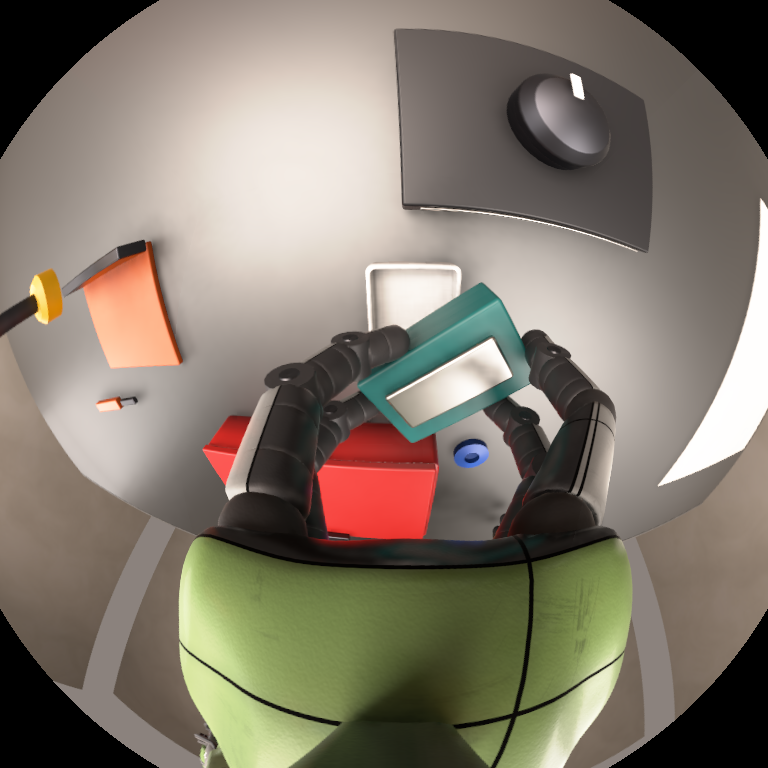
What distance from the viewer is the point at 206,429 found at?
0.915 feet

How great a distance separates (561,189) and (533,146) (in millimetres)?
32

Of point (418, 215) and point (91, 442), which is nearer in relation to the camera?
point (418, 215)

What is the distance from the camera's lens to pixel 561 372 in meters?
0.083

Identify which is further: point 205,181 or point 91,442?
point 91,442

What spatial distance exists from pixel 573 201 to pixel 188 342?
0.330m

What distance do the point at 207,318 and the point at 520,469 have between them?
0.255 m

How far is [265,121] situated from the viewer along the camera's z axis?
4.31 inches

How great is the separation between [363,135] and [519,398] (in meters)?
0.241

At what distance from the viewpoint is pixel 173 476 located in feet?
1.211

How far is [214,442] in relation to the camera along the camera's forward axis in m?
0.220

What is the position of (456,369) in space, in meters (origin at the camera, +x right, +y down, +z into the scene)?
(0.032, -0.007, 0.117)

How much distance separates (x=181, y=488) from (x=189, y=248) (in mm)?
454

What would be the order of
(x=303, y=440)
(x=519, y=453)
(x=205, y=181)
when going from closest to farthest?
(x=303, y=440) < (x=519, y=453) < (x=205, y=181)

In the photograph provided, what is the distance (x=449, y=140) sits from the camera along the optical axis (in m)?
0.097

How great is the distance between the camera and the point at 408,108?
0.088 metres

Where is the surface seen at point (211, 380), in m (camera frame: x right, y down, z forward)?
(-0.177, -0.004, 0.236)

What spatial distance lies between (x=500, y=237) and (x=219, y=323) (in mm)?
233

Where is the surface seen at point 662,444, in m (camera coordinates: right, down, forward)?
(0.431, 0.094, 0.246)

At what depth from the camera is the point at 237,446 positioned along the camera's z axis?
0.711ft

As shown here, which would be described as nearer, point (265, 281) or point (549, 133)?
point (549, 133)

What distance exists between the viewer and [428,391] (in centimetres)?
12.5

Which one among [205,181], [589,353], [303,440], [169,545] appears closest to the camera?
[303,440]
